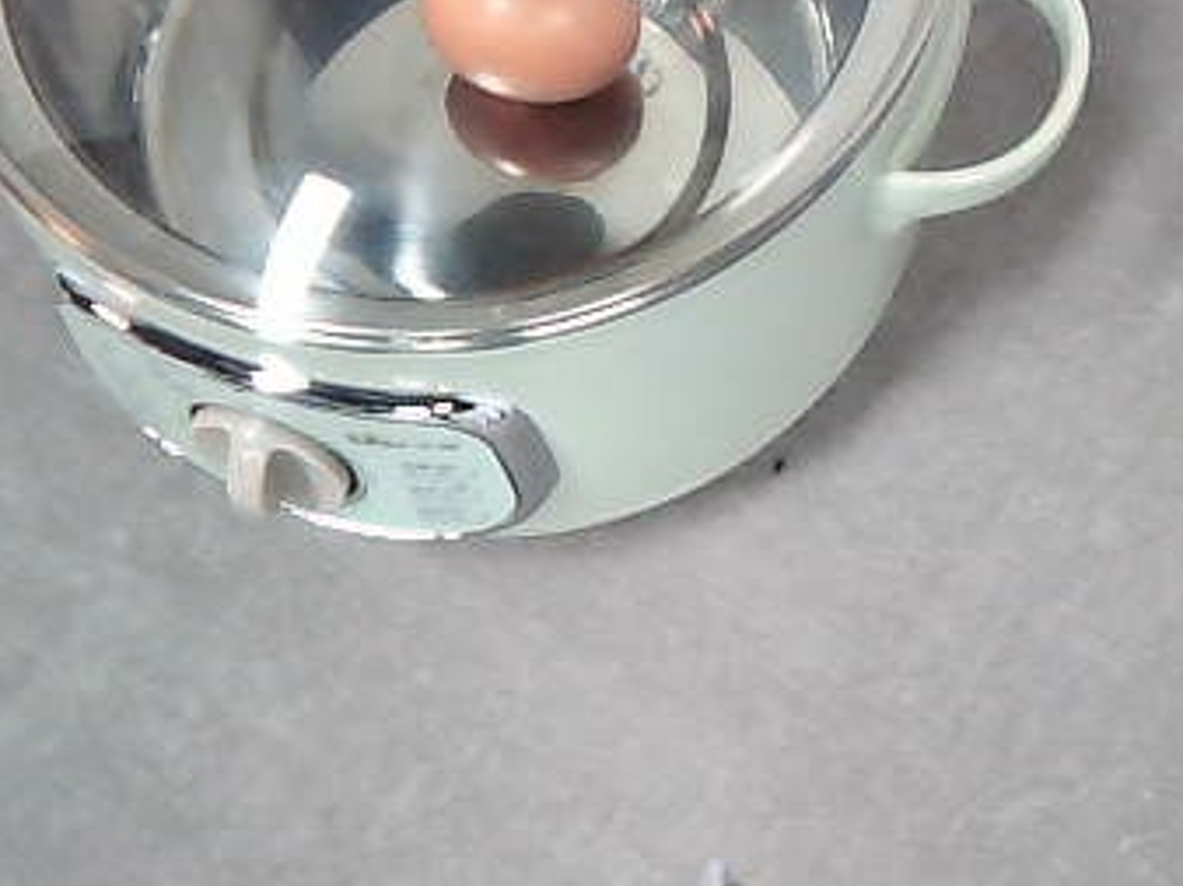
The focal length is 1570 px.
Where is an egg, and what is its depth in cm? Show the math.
Pixel: (530, 12)
Endpoints: (421, 14), (638, 14)
Size in pixels = 638 − 421 = 217 px
Actual size ≈ 5.2 cm
Distance = focal length × actual size ÷ size in pixels = 1570 × 5.2 ÷ 217 = 37.6 cm
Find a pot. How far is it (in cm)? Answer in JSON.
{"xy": [404, 302], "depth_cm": 33.1}
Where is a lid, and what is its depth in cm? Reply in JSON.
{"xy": [187, 57], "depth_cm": 43.4}
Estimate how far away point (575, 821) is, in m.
0.43
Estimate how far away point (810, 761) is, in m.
0.44
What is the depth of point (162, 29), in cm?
43.0
